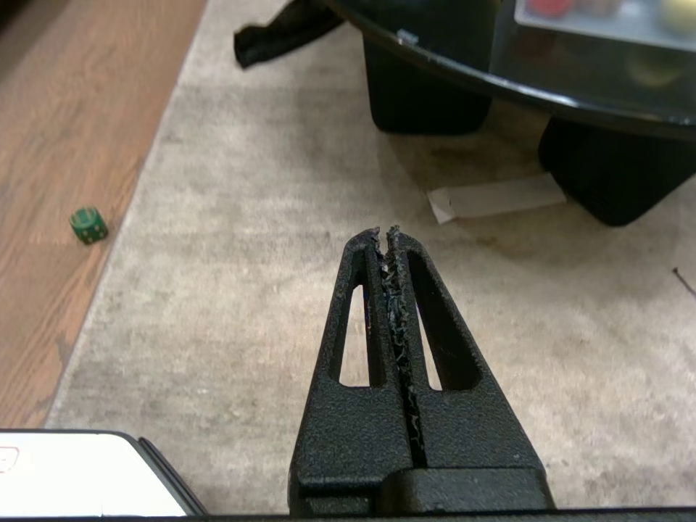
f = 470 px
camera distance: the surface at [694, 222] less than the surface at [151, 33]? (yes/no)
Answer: yes
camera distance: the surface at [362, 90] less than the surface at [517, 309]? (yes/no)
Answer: no
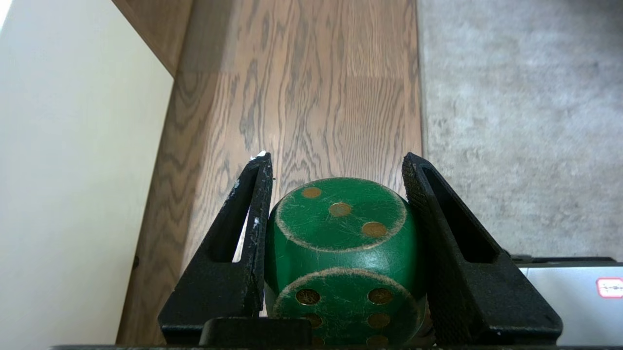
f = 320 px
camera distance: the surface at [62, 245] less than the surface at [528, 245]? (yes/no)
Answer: yes
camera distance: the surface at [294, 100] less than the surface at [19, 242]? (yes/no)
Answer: no
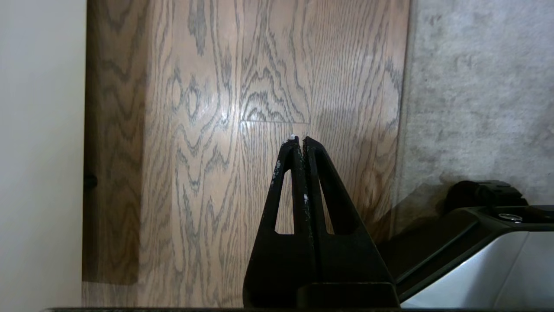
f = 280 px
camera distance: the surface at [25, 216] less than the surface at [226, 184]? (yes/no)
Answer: yes
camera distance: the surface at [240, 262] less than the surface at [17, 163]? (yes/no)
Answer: no
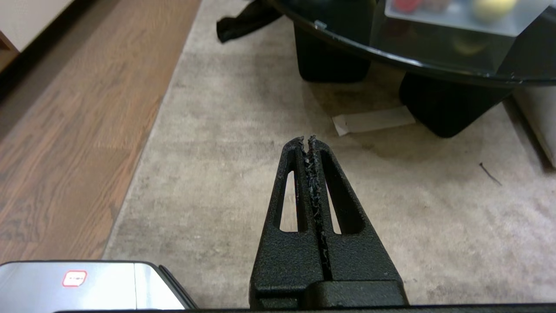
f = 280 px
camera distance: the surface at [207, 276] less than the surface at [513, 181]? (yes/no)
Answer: yes
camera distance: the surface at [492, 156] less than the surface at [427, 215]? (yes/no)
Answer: no
